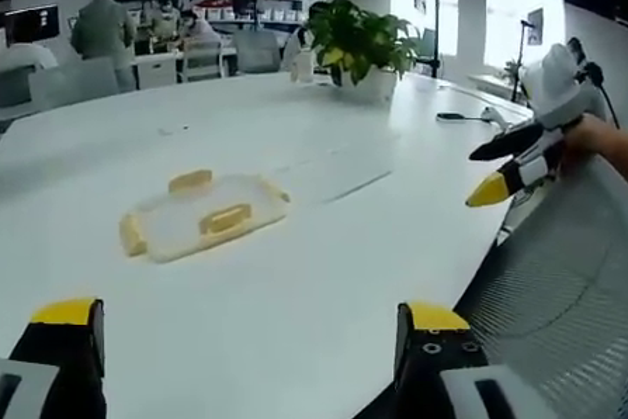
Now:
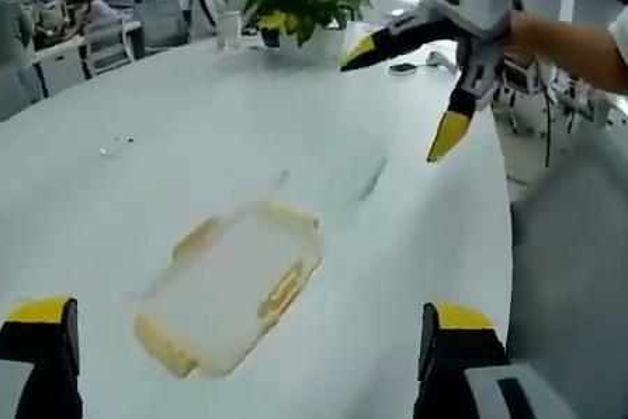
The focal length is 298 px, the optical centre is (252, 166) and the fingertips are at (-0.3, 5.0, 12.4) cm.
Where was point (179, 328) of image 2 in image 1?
[149, 228]
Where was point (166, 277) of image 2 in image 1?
[160, 201]
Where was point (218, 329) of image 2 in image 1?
[174, 237]
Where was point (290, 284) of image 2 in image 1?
[233, 217]
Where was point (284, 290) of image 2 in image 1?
[227, 219]
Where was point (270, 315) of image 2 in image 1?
[210, 235]
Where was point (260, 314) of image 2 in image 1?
[201, 230]
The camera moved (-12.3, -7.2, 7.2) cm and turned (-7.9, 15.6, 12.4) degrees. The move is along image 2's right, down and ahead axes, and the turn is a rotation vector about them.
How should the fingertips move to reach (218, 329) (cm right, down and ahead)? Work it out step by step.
Same point in image 1: (174, 237)
Lens distortion: significant, but it mostly cancels in the depth
With the camera's turn undone = (174, 237) rotated by (7.9, -15.6, -12.4) degrees = (97, 225)
Shift in x = 97 - 218 = -121 px
Pixels from centre = 97 - 252 = -155 px
Depth = (focal length · move right - pixels from centre · move ahead) / shift = (298 · (-12.3) - (-155) · 7.2) / (-121) = (-3665.4 - (-1116)) / (-121) = -2549.4 / (-121) = 21.1 cm
Right of the camera ≈ -2.7 cm
Down from the camera ≈ 13.0 cm
Offset = (right, down, depth) - fingertips = (-2.7, 13.0, 21.1) - (-0.3, 5.0, 12.4) = (-2.4, 8.0, 8.7) cm
Between the fingers? no
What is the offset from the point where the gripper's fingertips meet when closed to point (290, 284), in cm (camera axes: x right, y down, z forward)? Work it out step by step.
Same point in image 1: (233, 217)
Lens distortion: small
With the camera's turn undone = (233, 217) rotated by (7.9, -15.6, -12.4) degrees = (157, 189)
Shift in x = 157 - 290 = -133 px
Pixels from centre = 157 - 252 = -95 px
Depth = (focal length · move right - pixels from centre · move ahead) / shift = (298 · (-12.3) - (-95) · 7.2) / (-133) = (-3665.4 - (-684)) / (-133) = -2981.4 / (-133) = 22.4 cm
Right of the camera ≈ 3.1 cm
Down from the camera ≈ 9.5 cm
Offset = (right, down, depth) - fingertips = (3.1, 9.5, 22.4) - (-0.3, 5.0, 12.4) = (3.4, 4.5, 10.0) cm
Between the fingers? no
